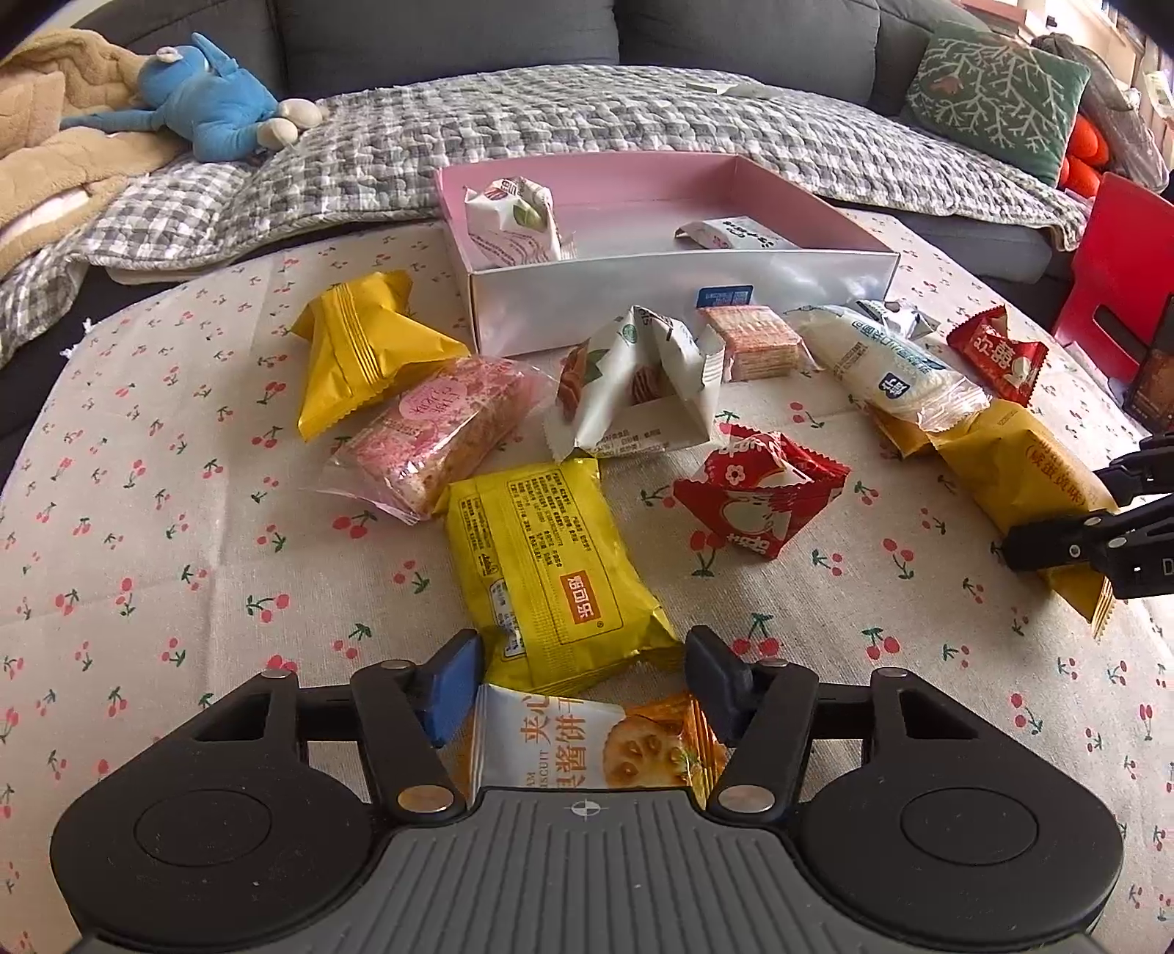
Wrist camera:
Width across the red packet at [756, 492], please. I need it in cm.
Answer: 4.1 centimetres
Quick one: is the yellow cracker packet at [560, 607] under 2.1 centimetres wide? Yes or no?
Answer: no
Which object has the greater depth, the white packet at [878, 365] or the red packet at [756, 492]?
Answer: the white packet
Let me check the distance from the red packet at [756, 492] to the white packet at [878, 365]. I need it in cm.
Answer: 11.5 centimetres
